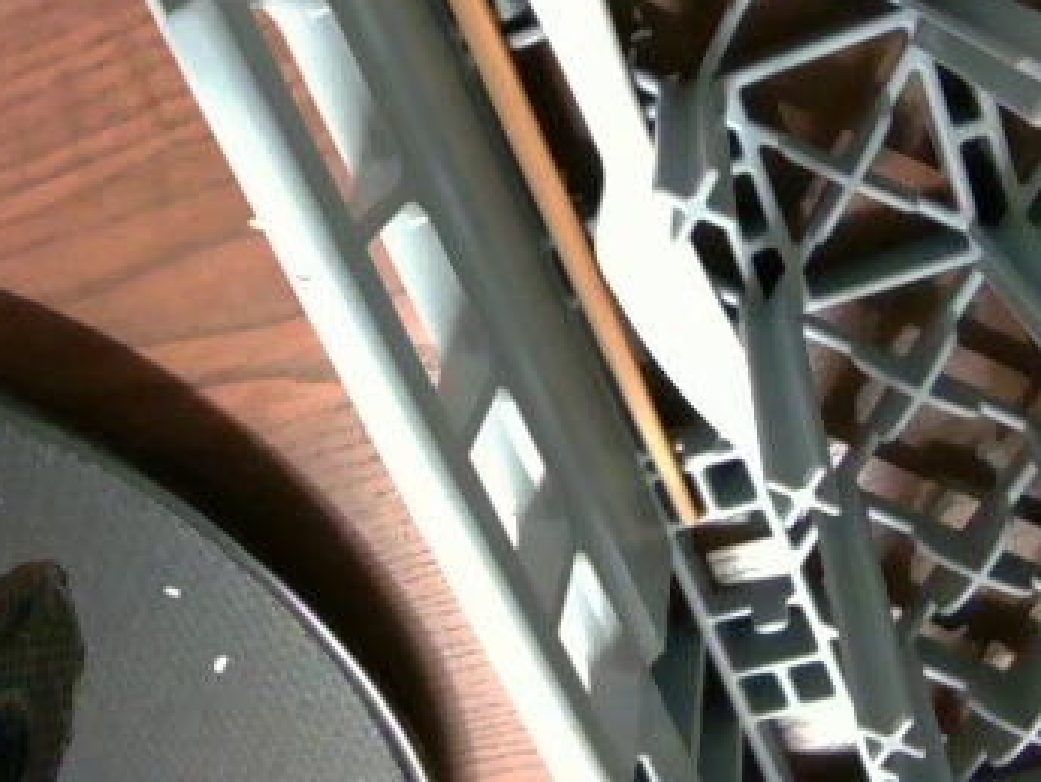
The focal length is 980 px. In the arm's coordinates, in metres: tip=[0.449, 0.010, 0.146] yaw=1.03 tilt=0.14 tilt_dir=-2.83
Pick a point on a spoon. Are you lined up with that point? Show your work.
Spoon: at (650, 252)
Where the gripper would land: (639, 252)
Gap right in the picture ≈ 0.003 m
Gap up in the picture ≈ -0.001 m
Picture right, in the arm's axes = (cos(yaw), sin(yaw)) = (cos(1.03), sin(1.03)) = (0.515, 0.857)
Picture up, in the arm's axes = (-sin(yaw), cos(yaw)) = (-0.857, 0.515)
Move = gap right * picture right + gap up * picture up = 0.003 * (0.515, 0.857) + (-0.001) * (-0.857, 0.515) = (0.002, 0.002) m
Target = tip + move = (0.449, 0.010) + (0.002, 0.002) = (0.451, 0.012) m
Distance to move = sqrt(0.002^2 + 0.002^2) = 0.003 m
Lined up (within 0.02 m)? 0.003 < 0.02, so yes
